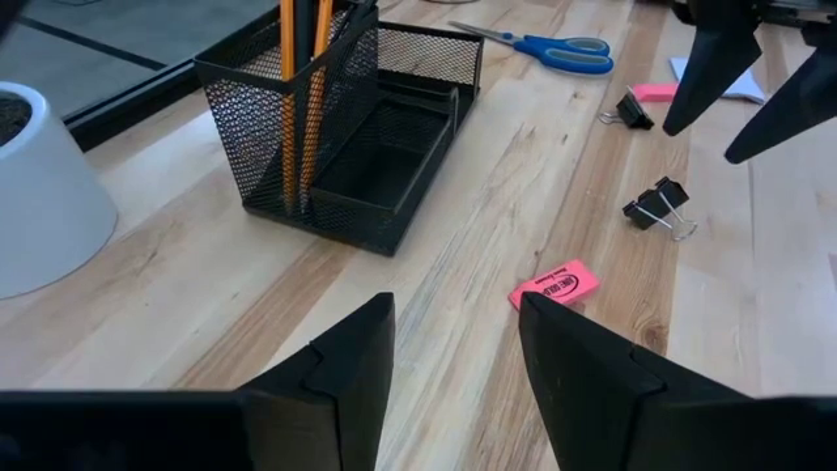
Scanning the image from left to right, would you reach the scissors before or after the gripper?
After.
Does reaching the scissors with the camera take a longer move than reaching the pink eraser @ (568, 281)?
Yes.
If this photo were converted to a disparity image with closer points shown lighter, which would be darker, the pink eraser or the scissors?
The scissors.
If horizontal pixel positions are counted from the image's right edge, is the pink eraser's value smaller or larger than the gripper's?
Smaller.
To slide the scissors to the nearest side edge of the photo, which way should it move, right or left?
Right.
